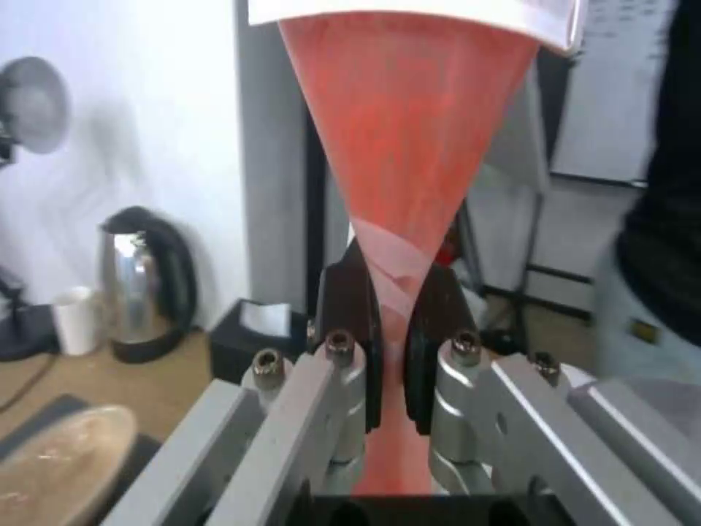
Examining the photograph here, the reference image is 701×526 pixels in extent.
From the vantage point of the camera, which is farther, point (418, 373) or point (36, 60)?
point (36, 60)

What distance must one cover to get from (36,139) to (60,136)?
5.0cm

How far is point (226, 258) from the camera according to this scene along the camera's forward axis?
769 millimetres

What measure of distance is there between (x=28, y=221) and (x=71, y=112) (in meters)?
0.353

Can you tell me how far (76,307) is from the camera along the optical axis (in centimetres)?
73.8

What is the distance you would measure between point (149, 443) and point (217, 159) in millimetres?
408

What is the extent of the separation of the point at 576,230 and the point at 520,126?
1.463 metres

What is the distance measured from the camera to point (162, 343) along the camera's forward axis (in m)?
0.786

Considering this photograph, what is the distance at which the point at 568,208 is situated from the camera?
2426mm

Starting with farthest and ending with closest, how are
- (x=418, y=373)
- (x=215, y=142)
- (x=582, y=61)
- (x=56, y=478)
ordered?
(x=582, y=61) → (x=215, y=142) → (x=56, y=478) → (x=418, y=373)

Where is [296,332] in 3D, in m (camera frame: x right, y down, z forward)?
(-0.110, 0.109, 0.718)

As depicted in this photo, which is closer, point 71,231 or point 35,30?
point 35,30

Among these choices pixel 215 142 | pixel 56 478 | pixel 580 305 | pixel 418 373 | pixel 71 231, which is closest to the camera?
pixel 418 373

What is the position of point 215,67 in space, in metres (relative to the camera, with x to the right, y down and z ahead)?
(-0.247, -0.262, 0.645)

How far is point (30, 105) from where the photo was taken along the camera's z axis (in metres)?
0.621

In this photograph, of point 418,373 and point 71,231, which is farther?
point 71,231

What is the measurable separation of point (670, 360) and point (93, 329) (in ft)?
4.032

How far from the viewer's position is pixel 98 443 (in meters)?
0.549

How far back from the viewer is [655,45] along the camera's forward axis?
1.885 meters

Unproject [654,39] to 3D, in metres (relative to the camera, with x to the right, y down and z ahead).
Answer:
(1.623, -0.880, 1.874)

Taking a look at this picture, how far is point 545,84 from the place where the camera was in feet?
4.697

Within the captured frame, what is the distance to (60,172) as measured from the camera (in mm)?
876

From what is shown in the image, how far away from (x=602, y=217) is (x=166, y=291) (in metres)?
2.622
